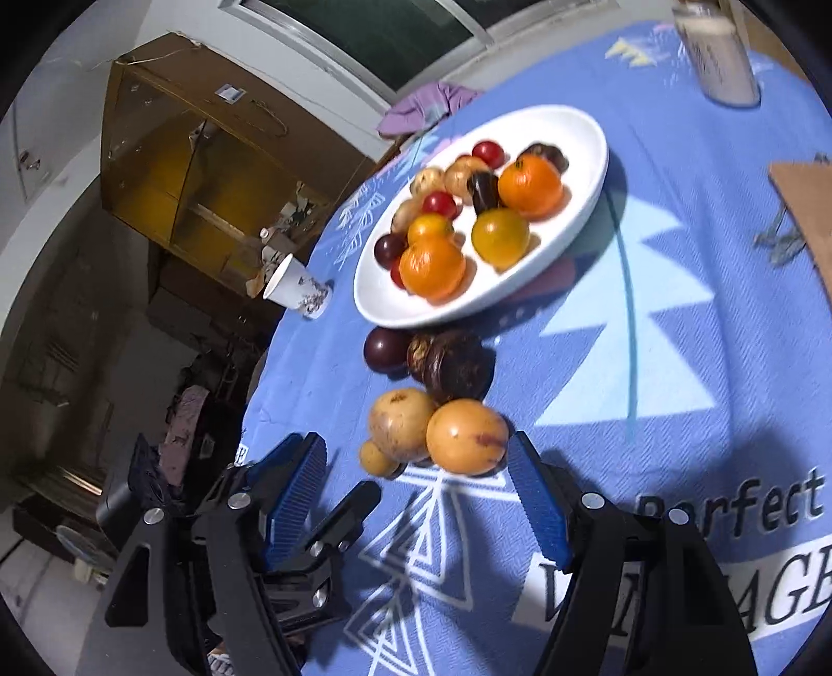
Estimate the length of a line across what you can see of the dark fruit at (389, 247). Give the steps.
Actual span ≈ 3.1 cm
Opposite edges: (377, 261), (400, 236)
Apparent span = √((400 - 377)² + (261 - 236)²) = 34 px
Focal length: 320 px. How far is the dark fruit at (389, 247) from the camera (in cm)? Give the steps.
Distance = focal length · actual span / apparent span = 320 · 3.1 / 34 = 29.2 cm
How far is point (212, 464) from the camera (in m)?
2.79
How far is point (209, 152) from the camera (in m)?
1.10
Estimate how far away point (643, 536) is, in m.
0.06
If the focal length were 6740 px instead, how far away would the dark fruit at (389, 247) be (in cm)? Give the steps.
Distance = focal length · actual span / apparent span = 6740 · 3.1 / 34 = 614.5 cm
